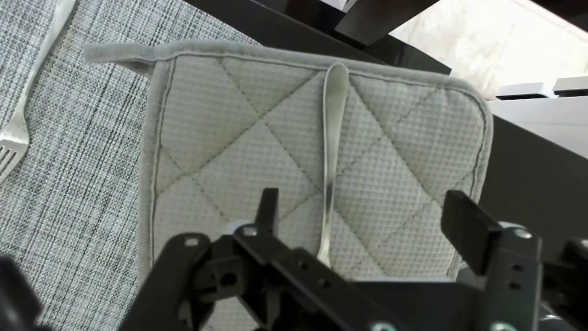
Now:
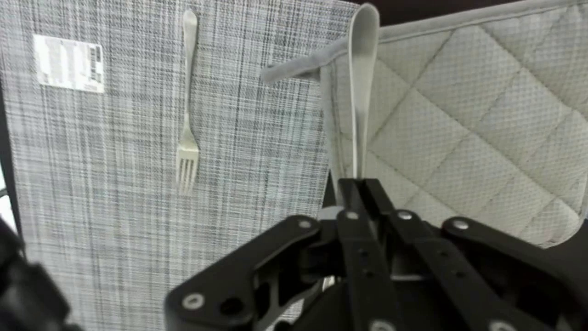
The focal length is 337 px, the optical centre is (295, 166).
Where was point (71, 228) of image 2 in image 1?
out of view
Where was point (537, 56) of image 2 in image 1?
[400, 128]
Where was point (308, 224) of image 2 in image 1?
on the gripper
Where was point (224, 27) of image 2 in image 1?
[107, 17]
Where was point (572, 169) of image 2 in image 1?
[426, 271]
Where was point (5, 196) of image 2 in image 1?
out of view
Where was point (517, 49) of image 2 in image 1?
[380, 113]
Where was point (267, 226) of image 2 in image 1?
[88, 262]
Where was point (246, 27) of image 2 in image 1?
[133, 25]
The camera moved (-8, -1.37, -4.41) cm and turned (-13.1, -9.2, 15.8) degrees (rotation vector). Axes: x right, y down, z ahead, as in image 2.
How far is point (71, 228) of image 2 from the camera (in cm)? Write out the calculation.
Same point in image 1: out of view, so can't triangulate
Estimated depth ≈ 38.4 cm
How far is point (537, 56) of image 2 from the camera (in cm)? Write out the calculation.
Same point in image 1: (400, 128)
Lens distortion: small
Without the rotation = (400, 128) rotated by (13.1, 9.2, -15.8) degrees = (444, 2)
Parallax in x = 444 - 537 = -93 px
Pixels from centre = 444 - 295 = 149 px
Depth = (focal length · move right - pixels from centre · move ahead) / parallax = (337 · (-8) - 149 · (-4.41)) / (-93) = (-2696 - (-657.09)) / (-93) = -2038.91 / (-93) = 21.9 cm
